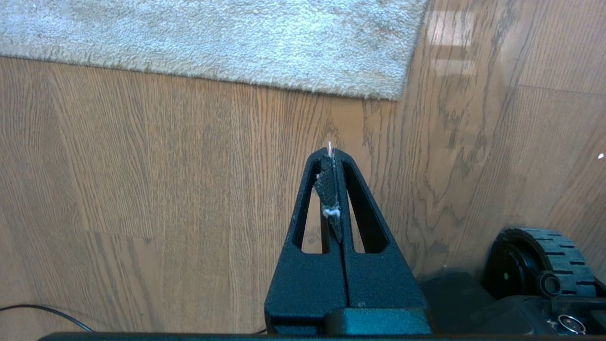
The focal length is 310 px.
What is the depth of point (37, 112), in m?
0.450
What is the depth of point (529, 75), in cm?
40.7
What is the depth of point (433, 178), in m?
0.474
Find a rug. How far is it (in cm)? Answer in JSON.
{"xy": [331, 46], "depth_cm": 37.4}
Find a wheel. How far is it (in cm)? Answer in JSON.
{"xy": [531, 251], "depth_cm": 43.9}
